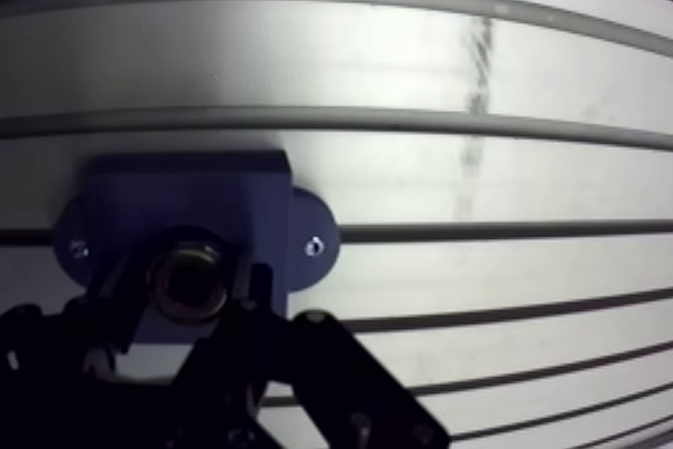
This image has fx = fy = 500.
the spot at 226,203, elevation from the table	23 millimetres
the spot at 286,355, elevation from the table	85 millimetres
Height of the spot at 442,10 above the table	0 millimetres
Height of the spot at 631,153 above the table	0 millimetres
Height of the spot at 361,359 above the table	98 millimetres
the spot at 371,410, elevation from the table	116 millimetres
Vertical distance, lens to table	183 millimetres
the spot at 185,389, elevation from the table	113 millimetres
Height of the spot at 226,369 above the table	106 millimetres
